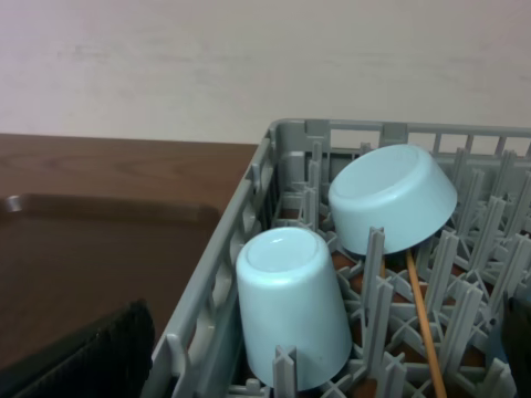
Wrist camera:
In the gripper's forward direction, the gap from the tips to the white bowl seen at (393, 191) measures 18.5 centimeters.
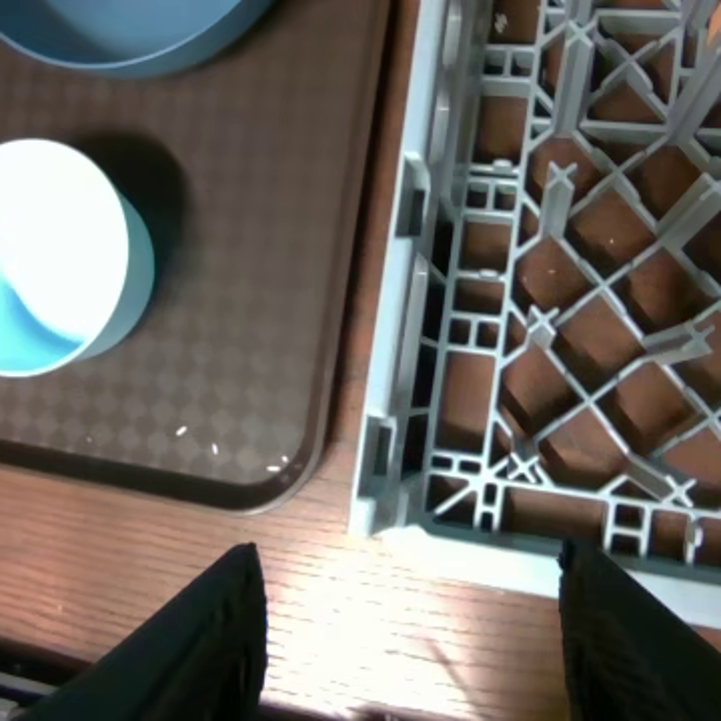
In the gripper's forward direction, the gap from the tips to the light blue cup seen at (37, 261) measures 28.2 centimeters.
